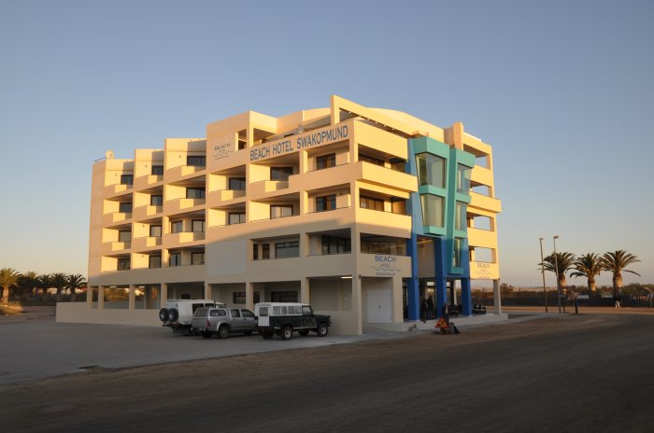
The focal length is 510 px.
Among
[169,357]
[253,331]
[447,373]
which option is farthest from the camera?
[253,331]

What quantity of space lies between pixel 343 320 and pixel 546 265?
4833 cm

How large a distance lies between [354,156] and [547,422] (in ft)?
90.7

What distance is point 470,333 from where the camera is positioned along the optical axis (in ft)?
109

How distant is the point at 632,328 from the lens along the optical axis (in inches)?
1283

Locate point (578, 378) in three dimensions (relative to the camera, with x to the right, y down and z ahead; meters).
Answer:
(7.07, 4.55, 14.34)

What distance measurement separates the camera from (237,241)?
42.8 metres

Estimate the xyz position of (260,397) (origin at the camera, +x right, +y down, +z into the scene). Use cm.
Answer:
(-164, 444, 1254)

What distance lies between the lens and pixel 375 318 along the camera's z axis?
38.5 meters

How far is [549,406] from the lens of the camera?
10914 mm

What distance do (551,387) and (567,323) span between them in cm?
2952

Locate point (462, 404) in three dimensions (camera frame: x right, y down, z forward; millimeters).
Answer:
(2944, 4105, 11133)

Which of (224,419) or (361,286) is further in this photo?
(361,286)

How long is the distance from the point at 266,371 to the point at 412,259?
23.5 metres

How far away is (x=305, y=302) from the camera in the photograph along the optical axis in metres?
36.6

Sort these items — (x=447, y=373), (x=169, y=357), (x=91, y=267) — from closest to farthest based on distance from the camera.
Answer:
(x=447, y=373) → (x=169, y=357) → (x=91, y=267)

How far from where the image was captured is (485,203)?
50.8 m

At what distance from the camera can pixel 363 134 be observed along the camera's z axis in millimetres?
36781

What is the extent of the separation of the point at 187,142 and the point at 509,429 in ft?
157

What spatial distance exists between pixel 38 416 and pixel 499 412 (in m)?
9.83

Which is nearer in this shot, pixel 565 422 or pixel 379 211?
pixel 565 422

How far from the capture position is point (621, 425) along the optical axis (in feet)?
30.7

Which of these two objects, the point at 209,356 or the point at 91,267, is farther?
the point at 91,267
